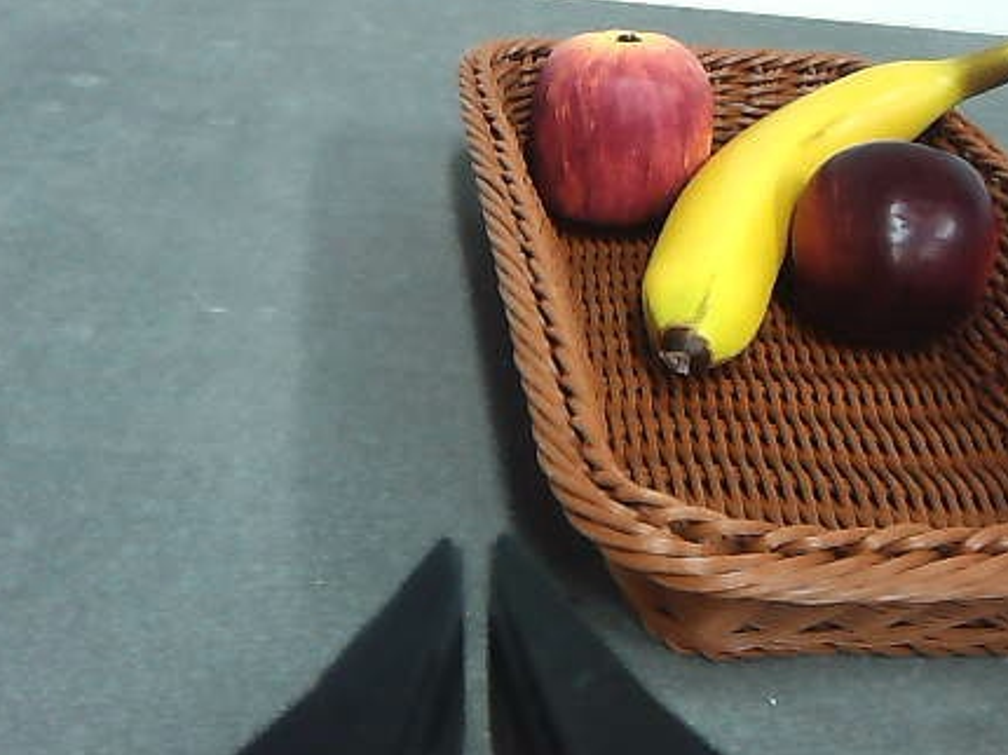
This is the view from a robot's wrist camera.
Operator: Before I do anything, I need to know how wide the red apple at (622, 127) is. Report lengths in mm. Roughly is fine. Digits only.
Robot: 65
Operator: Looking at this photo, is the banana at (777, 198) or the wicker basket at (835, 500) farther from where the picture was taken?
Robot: banana
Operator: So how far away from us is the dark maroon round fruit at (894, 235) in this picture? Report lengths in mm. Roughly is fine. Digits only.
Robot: 332
